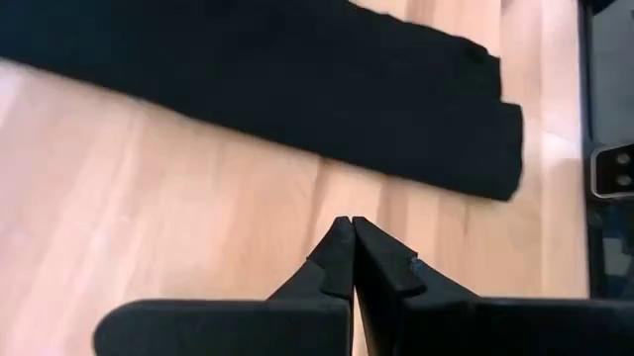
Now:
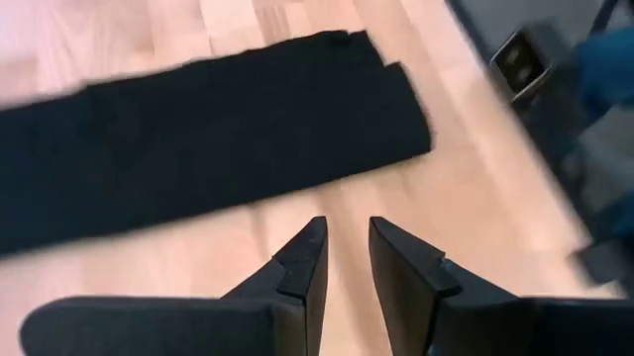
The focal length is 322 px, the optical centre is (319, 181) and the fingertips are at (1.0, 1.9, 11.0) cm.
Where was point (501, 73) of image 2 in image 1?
[595, 167]
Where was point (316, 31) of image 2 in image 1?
[459, 34]
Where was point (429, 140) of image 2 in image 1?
[512, 191]
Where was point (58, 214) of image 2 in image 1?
[143, 67]
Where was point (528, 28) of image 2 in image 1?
out of view
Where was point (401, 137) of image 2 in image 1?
[486, 176]
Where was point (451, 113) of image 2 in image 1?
[536, 176]
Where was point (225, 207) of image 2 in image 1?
[298, 147]
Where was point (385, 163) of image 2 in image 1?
[458, 189]
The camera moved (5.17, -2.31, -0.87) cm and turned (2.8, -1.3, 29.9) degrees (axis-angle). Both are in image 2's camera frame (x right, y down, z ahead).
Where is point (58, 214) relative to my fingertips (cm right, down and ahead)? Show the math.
In image 1: (143, 67)
Lens distortion: small
Without the rotation = (143, 67) rotated by (-2.8, 1.3, -29.9) degrees = (125, 183)
Disparity in x = 125 − 58 = 67 px
Pixels from centre = 125 − 319 = -194 px
Depth = (focal length × move right − pixels from centre × move ahead) / disparity = (322 × 5.17 − (-194) × (-0.87)) / 67 = (1664.74 − 168.78) / 67 = 1495.96 / 67 = 22.3 cm
Right of the camera ≈ -18.4 cm
Down from the camera ≈ 2.3 cm
Offset = (right, down, depth) − fingertips = (-18.4, 2.3, 22.3) − (1.0, 1.9, 11.0) = (-19.4, 0.4, 11.3) cm
Between the fingers? no
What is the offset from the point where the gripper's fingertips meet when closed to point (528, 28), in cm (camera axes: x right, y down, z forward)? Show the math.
In image 1: out of view, so can't triangulate
Depth by eye ≈ 23.9 cm
Right of the camera ≈ 15.7 cm
Down from the camera ≈ -11.6 cm
Offset = (right, down, depth) − fingertips = (15.7, -11.6, 23.9) − (1.0, 1.9, 11.0) = (14.7, -13.5, 12.9) cm
Between the fingers? no
